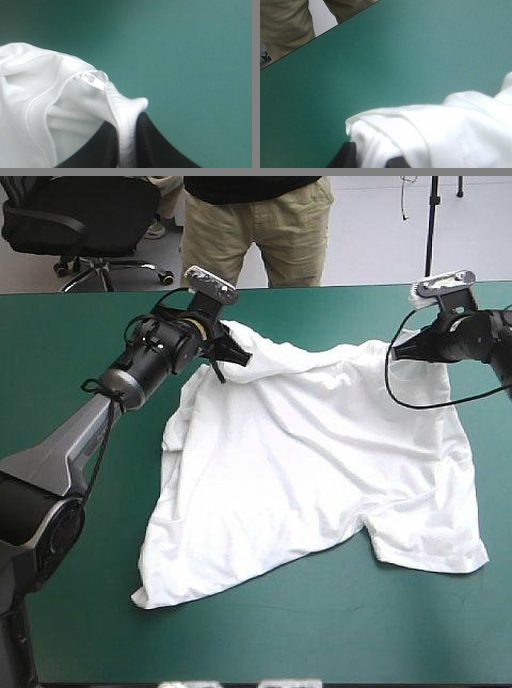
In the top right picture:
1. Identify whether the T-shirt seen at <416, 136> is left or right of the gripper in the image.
Should be right.
